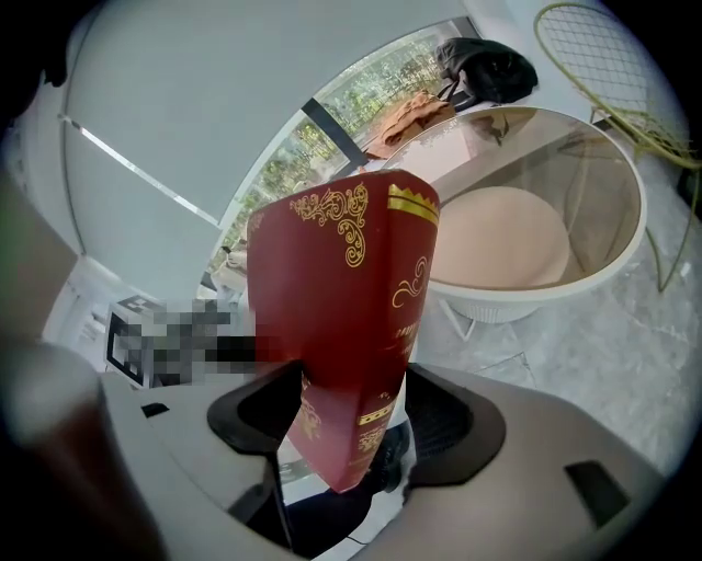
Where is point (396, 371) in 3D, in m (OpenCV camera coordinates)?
(0.019, 0.040, 0.068)

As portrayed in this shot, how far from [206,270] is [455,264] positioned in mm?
1628

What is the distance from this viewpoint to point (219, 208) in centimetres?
74.3

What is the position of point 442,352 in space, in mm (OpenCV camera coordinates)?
(295, 233, 491)

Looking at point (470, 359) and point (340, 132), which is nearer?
point (470, 359)

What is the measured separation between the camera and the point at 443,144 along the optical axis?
0.407m

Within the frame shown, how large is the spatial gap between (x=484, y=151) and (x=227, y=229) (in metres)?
1.356

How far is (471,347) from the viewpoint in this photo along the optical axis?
0.440 metres

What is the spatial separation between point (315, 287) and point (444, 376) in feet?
0.230

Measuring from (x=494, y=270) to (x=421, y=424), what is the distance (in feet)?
1.462

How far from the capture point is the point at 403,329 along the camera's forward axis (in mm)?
63

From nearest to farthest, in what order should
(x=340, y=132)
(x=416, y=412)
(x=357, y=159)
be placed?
(x=416, y=412), (x=340, y=132), (x=357, y=159)

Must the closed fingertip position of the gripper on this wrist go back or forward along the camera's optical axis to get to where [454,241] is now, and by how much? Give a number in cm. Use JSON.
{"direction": "forward", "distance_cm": 35.4}

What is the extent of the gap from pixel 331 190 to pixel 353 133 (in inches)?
37.18

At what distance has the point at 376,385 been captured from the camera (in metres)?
0.066

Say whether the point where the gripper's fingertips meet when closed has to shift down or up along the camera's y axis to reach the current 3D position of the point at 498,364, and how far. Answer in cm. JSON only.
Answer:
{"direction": "down", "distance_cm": 18.8}

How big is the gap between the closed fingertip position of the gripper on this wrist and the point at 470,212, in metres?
0.594

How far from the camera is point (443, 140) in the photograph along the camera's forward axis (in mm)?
398

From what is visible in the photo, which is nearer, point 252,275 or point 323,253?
point 323,253

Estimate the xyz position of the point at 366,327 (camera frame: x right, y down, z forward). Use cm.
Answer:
(0.5, 1.7, 6.1)

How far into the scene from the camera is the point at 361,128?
2.206 feet

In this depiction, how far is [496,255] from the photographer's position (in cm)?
35.4

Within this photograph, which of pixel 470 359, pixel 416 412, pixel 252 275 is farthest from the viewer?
pixel 470 359

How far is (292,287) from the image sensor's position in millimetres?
84

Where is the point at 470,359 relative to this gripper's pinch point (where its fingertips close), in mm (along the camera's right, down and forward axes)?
(368, 188, 320)

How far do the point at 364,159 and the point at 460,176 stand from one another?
45.0cm

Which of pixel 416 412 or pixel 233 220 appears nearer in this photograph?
pixel 416 412
